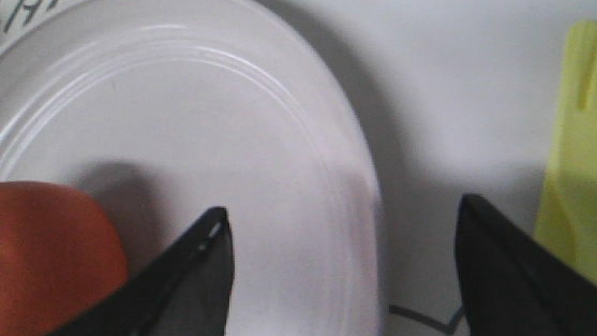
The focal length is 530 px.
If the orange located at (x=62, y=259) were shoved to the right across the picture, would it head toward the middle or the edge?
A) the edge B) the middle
B)

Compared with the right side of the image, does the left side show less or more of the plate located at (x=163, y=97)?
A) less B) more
B)

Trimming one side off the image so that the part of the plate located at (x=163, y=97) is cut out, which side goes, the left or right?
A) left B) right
A)

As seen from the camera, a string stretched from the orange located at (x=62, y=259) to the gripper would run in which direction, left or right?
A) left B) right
B)

